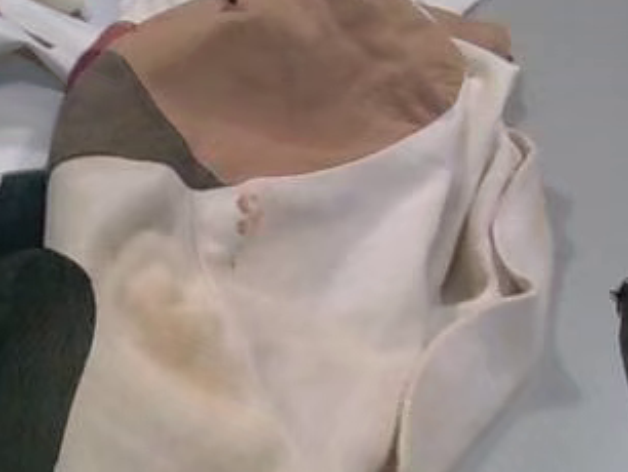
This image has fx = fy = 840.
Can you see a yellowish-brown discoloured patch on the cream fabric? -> Yes, on its left side
What's the camera's distance to the spot at (x=95, y=33)? Round it. -> about 27 cm
Find the distance between the spot at (x=401, y=239) and the camera. Round it. -> about 22 cm
What's the camera's distance to the cream garment at (x=259, y=278)? Round it. -> about 19 cm
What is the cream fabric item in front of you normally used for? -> Wearing as clothing
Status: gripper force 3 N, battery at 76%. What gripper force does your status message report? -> 3 N
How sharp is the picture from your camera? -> It is soft and somewhat blurry, with little fine detail in the fabric.
